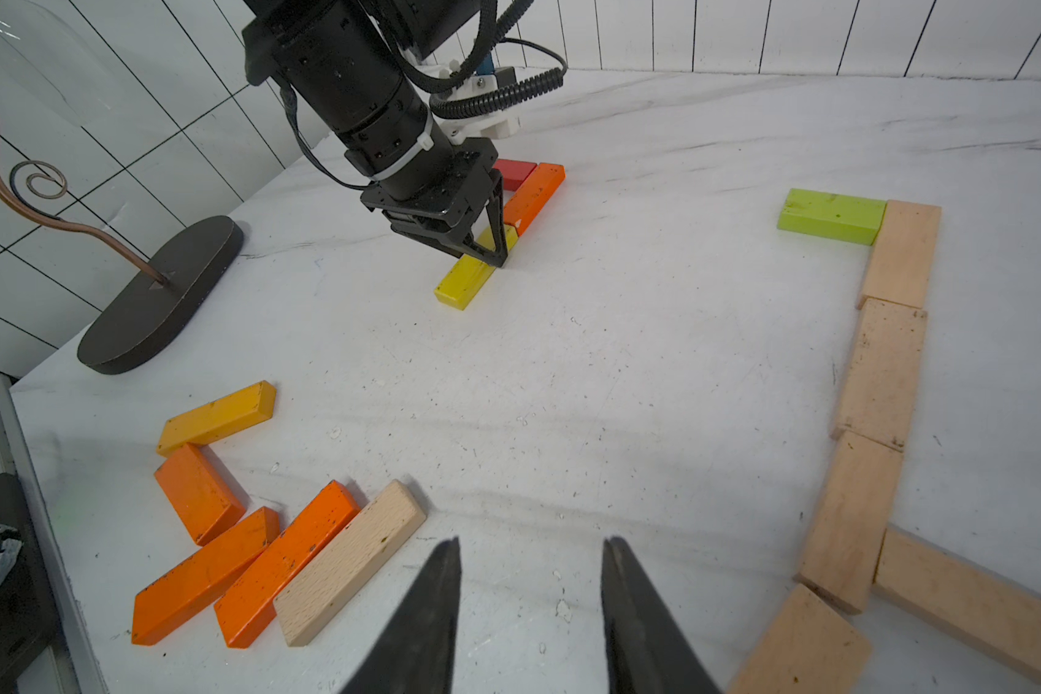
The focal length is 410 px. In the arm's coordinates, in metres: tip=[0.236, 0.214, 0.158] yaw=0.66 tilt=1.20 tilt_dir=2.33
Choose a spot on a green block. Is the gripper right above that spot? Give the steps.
Green block: pixel (830, 216)
Where the gripper would land: (603, 644)
Gap right in the image ≈ 0.190 m
Gap up in the image ≈ 0.226 m
Image right, in the arm's axes = (cos(yaw), sin(yaw)) = (cos(0.66), sin(0.66)) = (0.790, 0.613)
Image up, in the arm's axes = (-sin(yaw), cos(yaw)) = (-0.613, 0.790)
Move = gap right * image right + gap up * image up = 0.190 * (0.790, 0.613) + 0.226 * (-0.613, 0.790) = (0.012, 0.295) m
New position = tip + move = (0.236, 0.214) + (0.012, 0.295) = (0.248, 0.509) m
Distance to move = sqrt(0.012^2 + 0.295^2) = 0.295 m
Lined up (within 0.02 m)? 0.295 >= 0.02, so no
